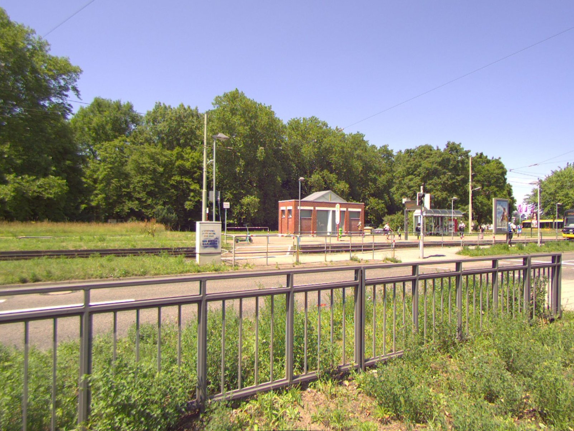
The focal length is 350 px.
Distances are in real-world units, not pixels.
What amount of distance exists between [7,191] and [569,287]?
41.0 meters

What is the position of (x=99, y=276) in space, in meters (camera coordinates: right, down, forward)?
(-4.94, 1.54, 9.31)

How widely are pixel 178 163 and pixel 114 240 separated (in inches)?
1341

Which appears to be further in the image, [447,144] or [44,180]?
[447,144]

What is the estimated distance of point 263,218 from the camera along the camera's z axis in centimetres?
6241

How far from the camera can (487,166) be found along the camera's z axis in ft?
214

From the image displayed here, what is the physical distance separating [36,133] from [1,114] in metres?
3.52

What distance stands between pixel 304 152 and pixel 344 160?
8.75m

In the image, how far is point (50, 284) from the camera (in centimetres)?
873

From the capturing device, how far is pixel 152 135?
190 feet

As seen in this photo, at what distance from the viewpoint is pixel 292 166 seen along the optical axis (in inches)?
2626

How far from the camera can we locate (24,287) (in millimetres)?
8214

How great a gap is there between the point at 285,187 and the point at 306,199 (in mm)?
36300

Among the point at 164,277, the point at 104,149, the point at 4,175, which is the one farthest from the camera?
the point at 104,149

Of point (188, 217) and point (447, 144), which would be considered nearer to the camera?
point (188, 217)

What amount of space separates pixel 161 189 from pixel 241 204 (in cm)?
1189

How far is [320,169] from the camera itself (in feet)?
224

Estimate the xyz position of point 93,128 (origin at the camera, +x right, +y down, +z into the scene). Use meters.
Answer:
(-33.01, -14.17, 60.58)

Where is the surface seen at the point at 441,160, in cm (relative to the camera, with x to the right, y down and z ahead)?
(2695, -923, 6136)

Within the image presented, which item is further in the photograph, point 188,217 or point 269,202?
point 269,202

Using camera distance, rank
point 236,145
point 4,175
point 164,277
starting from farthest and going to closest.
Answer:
point 236,145 > point 4,175 > point 164,277

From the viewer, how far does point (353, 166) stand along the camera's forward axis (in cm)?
7390

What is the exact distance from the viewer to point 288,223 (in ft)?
110
